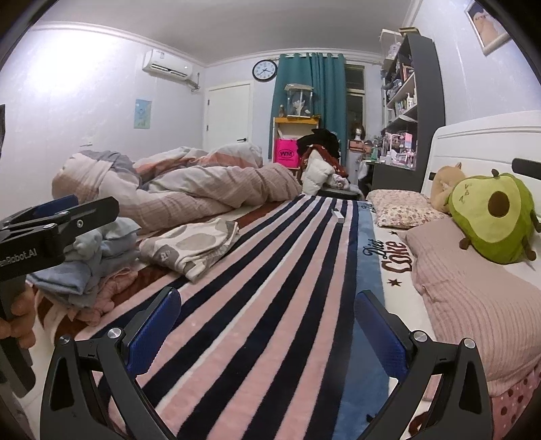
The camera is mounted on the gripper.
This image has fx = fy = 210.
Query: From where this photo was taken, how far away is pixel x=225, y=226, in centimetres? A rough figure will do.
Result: That's 61 cm.
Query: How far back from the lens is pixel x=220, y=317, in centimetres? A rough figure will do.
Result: 33 cm, roughly.
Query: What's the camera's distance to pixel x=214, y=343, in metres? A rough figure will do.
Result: Roughly 0.28 m.
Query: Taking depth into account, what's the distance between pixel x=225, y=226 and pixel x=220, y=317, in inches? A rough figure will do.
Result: That's roughly 13 in.
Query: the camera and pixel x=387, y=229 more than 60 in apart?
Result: No.
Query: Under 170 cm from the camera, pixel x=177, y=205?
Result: Yes.
